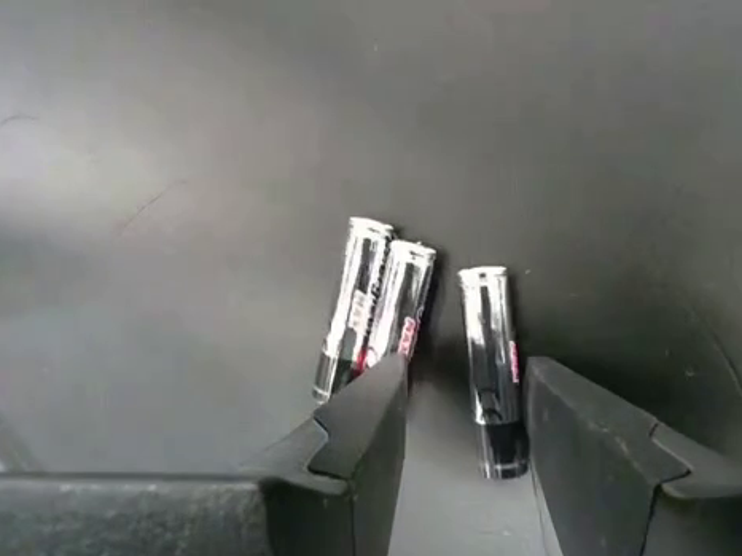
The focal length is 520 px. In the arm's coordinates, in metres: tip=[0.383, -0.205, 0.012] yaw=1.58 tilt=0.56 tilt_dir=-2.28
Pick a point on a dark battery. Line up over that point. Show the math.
Dark battery: pixel (411, 257)
Where the gripper would land: (472, 382)
Offset right in the image ≈ -0.012 m
Offset up in the image ≈ 0.027 m
Image right, in the arm's axes = (cos(yaw), sin(yaw)) = (cos(1.58), sin(1.58)) = (-0.009, 1.000)
Image up, in the arm's axes = (-sin(yaw), cos(yaw)) = (-1.000, -0.009)
Move = offset right * image right + offset up * image up = -0.012 * (-0.009, 1.000) + 0.027 * (-1.000, -0.009) = (-0.027, -0.012) m
New position = tip + move = (0.383, -0.205) + (-0.027, -0.012) = (0.356, -0.217) m
Length of the move = sqrt((-0.027)^2 + (-0.012)^2) = 0.030 m
Lined up before the move (within 0.02 m)? 0.030 >= 0.02, so no
